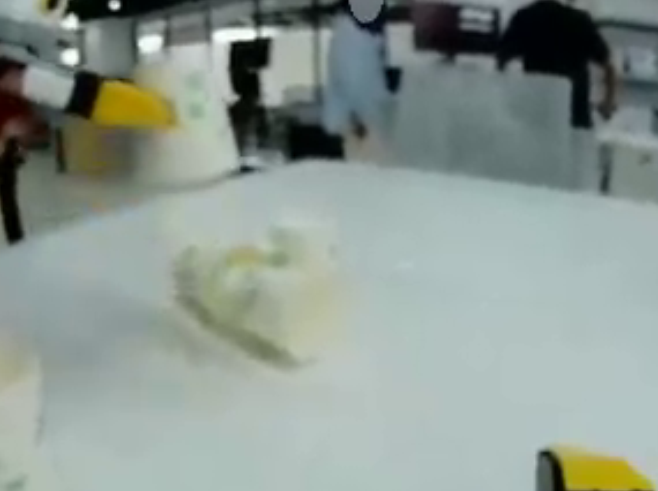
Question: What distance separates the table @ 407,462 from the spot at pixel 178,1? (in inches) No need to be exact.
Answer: 228

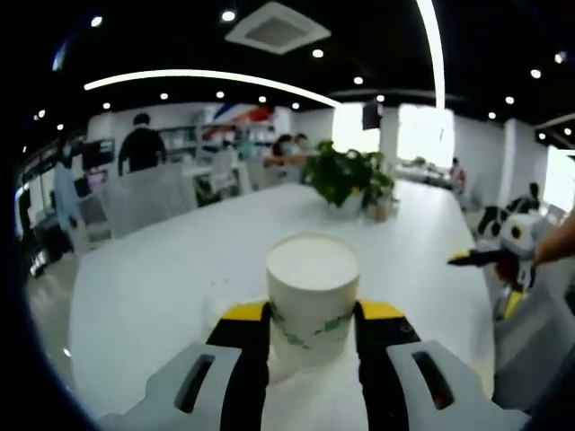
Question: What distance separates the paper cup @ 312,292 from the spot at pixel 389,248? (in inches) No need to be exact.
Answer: 21

